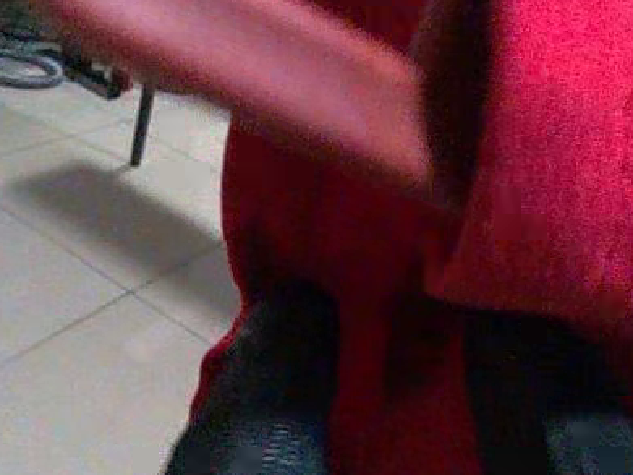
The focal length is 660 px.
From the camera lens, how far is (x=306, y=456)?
0.061 meters

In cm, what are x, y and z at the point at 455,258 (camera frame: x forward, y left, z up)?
(6.2, -1.3, -0.2)

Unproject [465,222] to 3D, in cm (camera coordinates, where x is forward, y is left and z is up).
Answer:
(6.0, -1.4, 0.1)

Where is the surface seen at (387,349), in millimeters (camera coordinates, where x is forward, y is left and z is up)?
(95, -10, -16)

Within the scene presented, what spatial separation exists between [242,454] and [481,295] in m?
0.027

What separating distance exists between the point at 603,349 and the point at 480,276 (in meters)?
0.023

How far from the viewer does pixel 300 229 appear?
9.0 cm

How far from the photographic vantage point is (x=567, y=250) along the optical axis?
0.185 feet

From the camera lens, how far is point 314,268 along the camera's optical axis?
9.2cm

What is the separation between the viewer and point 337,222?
0.288ft

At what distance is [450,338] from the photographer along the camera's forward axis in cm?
9.1

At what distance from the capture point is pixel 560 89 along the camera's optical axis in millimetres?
55

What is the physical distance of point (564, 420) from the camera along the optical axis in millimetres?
59

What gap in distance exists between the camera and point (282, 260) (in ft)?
0.305
